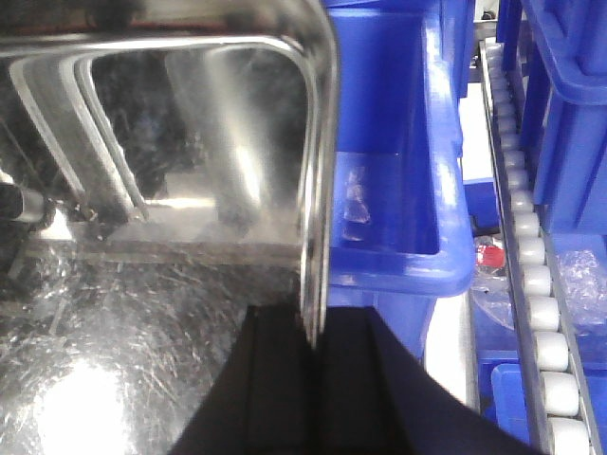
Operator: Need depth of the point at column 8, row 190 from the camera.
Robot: Approximately 8.7 inches.
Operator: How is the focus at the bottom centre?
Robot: Very blurry
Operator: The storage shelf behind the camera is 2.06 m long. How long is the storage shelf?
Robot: The storage shelf is 2.06 m long.
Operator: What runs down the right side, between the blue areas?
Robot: A track of white rollers
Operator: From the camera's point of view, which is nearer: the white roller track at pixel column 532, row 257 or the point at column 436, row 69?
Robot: The point at column 436, row 69.
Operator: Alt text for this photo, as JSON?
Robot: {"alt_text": "Close-up robot camera view of a shiny grey surface with a dark curved rim, beside blue bins and a track of white rollers"}
